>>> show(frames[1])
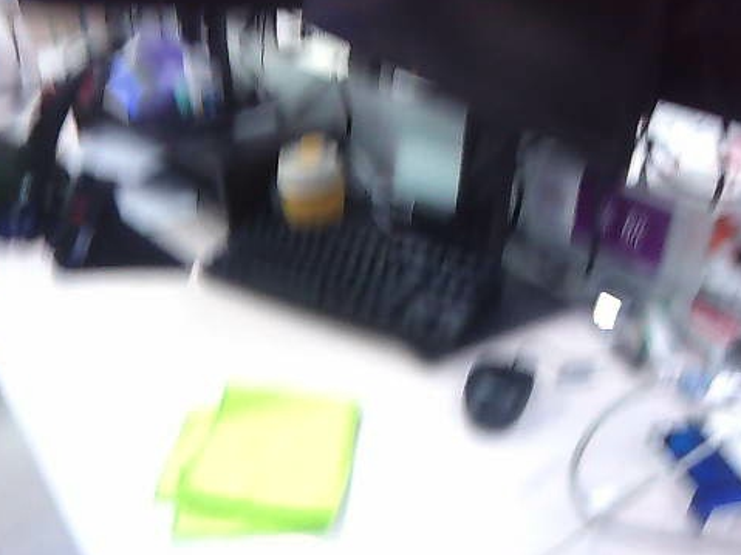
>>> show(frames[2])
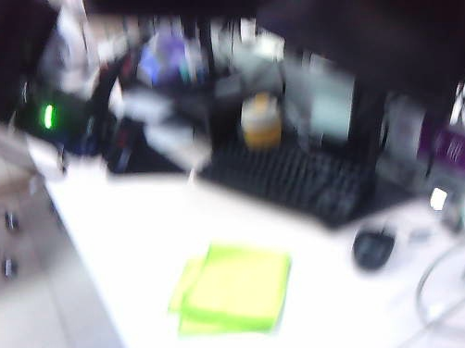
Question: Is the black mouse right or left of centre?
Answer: right

